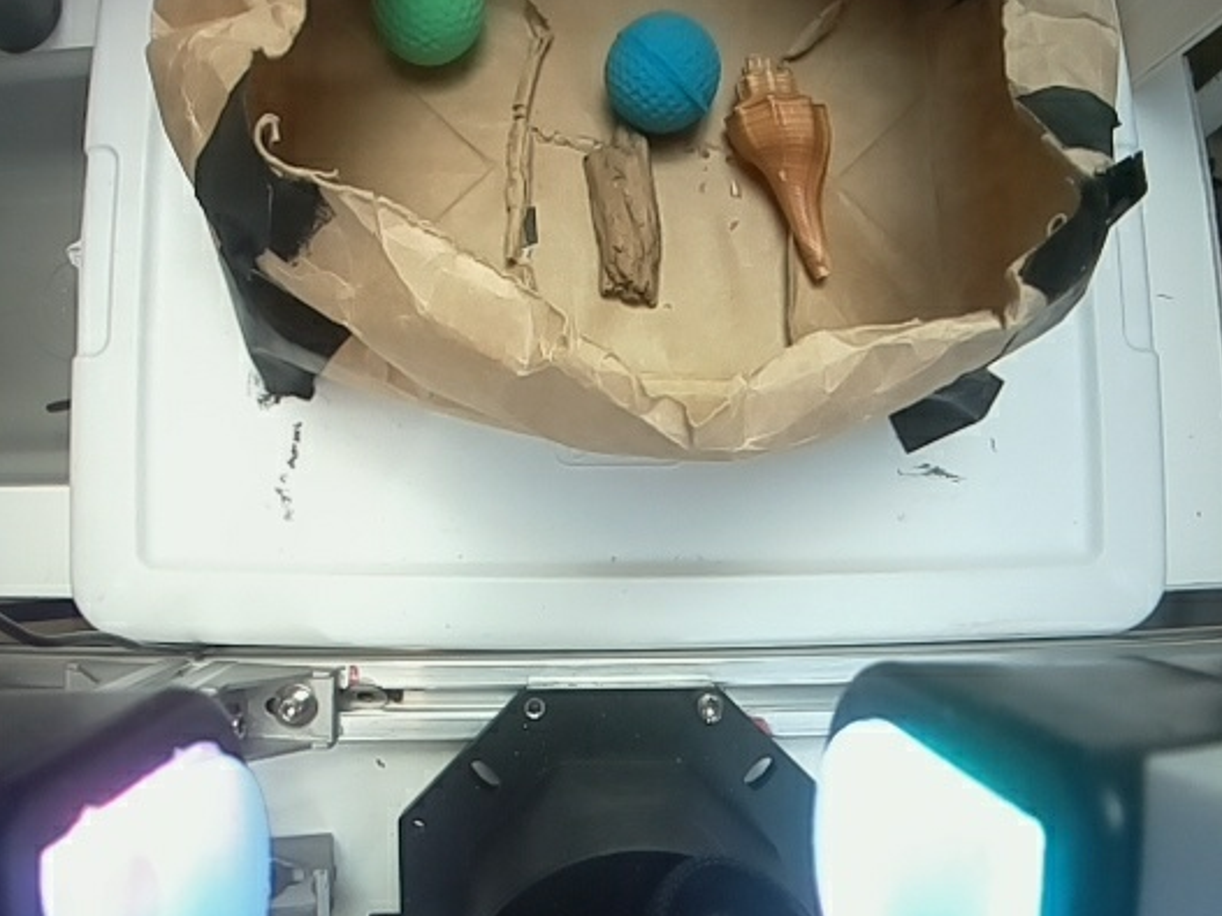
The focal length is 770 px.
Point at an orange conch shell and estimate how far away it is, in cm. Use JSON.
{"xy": [782, 149], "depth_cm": 26.6}
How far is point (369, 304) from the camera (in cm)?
17.6
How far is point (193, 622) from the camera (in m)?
0.276
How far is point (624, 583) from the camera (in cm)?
27.4
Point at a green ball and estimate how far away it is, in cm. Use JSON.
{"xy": [430, 5], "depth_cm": 25.8}
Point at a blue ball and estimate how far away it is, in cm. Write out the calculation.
Position in the image: (664, 73)
Edge pixels: (663, 12), (663, 135)
Apparent size = 135 - 12 = 123 px
Real size ≈ 4.2 cm
Depth = focal length * real size / apparent size = 770 * 4.2 / 123 = 26.3 cm
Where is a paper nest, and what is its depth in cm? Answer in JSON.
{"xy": [578, 362], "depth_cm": 16.8}
